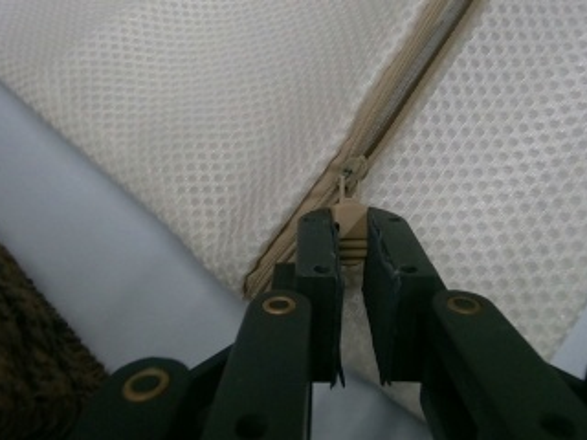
Question: Relative to the camera, is pixel <446, 149> farther off than pixel <301, 242>? Yes or no?
Answer: Yes.

Question: Checking: how far is pixel <492, 413> from my camera right now, in cm? A rough figure will do. Answer in a sentence.
Answer: I'd estimate 5cm.

Question: Determine whether pixel <514, 39> is positioned at a distance of less than 20cm from the camera. Yes or no?
Answer: Yes.

Question: How far does pixel <136, 44> lie from the point of view of this shot, in cm? A rough figure will do. Tell me briefly.
Answer: Approximately 16cm.

